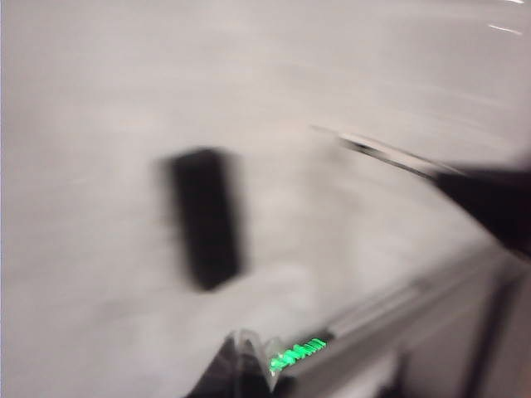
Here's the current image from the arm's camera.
Say how far the tool tip is from the black eraser block at (200, 173).
a. 33.8 cm
b. 54.8 cm
c. 20.8 cm
c
